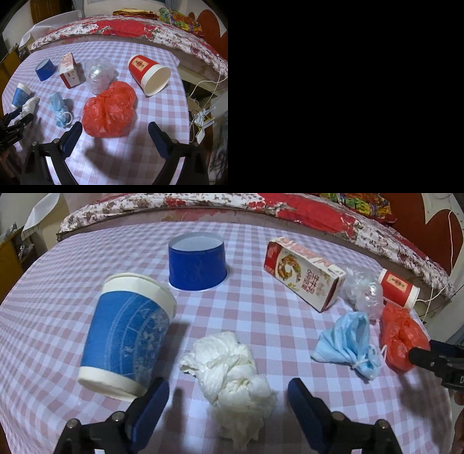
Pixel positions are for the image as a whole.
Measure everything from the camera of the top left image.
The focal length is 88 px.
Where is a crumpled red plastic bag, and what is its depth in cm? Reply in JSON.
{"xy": [109, 109], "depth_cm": 11.5}
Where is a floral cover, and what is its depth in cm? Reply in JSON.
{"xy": [128, 29], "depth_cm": 30.9}
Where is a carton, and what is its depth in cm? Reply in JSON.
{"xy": [70, 72], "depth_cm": 16.9}
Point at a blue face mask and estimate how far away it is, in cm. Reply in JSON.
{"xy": [59, 109], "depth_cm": 14.0}
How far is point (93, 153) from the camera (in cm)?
12.2
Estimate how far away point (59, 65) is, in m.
0.275
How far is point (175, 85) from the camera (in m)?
0.183
